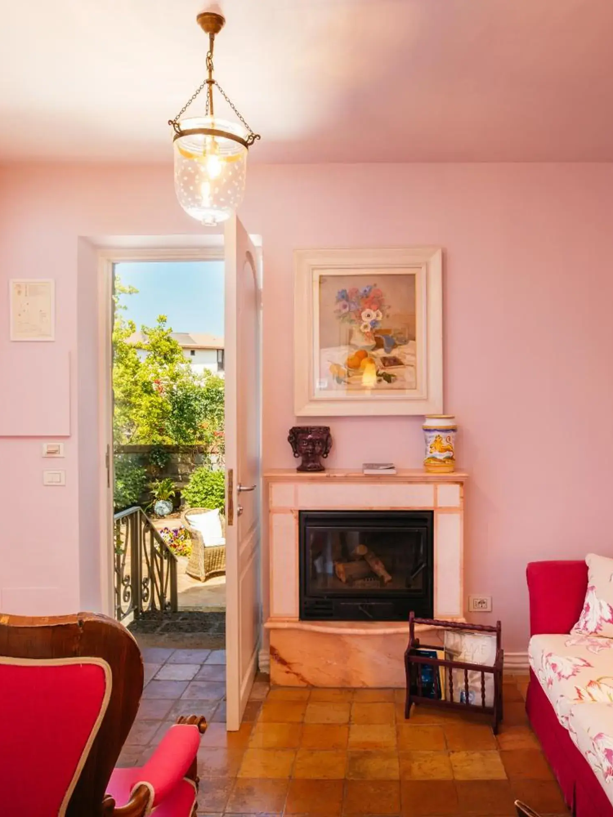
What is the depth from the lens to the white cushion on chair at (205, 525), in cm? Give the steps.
Opposite edges: (204, 509), (212, 547)
Actual span across the line of sight ≈ 25.2 cm
Span in the image = √((212 − 204)² + (547 − 509)²) = 39 px
Focal length ≈ 560 px
Distance = focal length × actual span ÷ span in the image = 560 × 25.2 ÷ 39 = 361.8 cm
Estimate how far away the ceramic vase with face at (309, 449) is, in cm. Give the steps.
Opposite edges: (309, 425), (309, 472)
Actual span across the line of sight ≈ 25.0 cm
Span in the image = 472 − 425 = 47 px
Distance = focal length × actual span ÷ span in the image = 560 × 25.0 ÷ 47 = 297.9 cm
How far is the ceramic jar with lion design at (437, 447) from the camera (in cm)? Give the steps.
Opposite edges: (439, 414), (439, 473)
Actual span across the line of sight ≈ 30.7 cm
Span in the image = 473 − 414 = 59 px
Distance = focal length × actual span ÷ span in the image = 560 × 30.7 ÷ 59 = 291.4 cm
